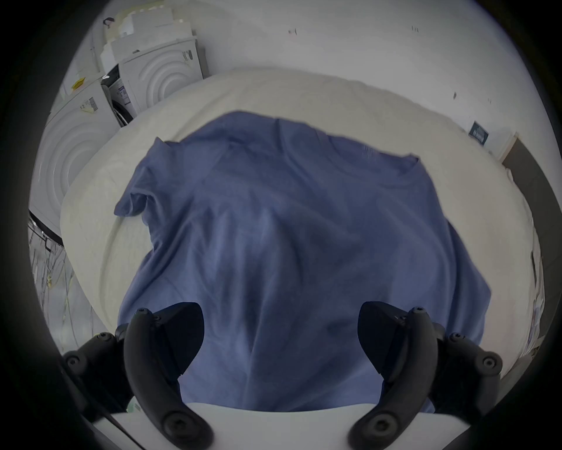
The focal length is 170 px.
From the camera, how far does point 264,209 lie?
0.169 m

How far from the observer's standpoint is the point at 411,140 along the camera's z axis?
0.247 m

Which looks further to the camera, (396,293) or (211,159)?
(211,159)

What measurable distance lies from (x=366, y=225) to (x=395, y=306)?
8.7cm

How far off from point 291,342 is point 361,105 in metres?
0.492

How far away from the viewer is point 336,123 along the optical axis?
0.258 m

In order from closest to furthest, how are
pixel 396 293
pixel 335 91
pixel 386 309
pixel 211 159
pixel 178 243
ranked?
pixel 386 309 < pixel 396 293 < pixel 178 243 < pixel 211 159 < pixel 335 91

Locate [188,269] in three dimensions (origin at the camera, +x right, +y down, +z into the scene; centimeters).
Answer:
(-9.0, 4.2, 13.9)

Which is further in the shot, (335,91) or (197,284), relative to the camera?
(335,91)

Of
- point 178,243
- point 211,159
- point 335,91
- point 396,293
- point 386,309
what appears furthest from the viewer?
point 335,91

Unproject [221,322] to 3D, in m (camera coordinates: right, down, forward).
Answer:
(-0.050, 0.081, 0.118)

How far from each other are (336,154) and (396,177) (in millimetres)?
93

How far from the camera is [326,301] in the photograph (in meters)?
0.129

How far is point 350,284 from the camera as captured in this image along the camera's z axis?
0.134 metres

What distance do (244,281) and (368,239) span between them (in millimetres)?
124

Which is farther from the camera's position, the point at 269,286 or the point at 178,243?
the point at 178,243

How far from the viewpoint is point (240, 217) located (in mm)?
165

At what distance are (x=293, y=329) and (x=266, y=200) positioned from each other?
12.8 centimetres

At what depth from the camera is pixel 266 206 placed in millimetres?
171

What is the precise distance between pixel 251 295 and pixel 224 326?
36mm

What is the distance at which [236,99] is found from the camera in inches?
13.18

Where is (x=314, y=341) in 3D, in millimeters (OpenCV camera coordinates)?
(27, 95, 113)

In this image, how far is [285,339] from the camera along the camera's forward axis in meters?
0.112
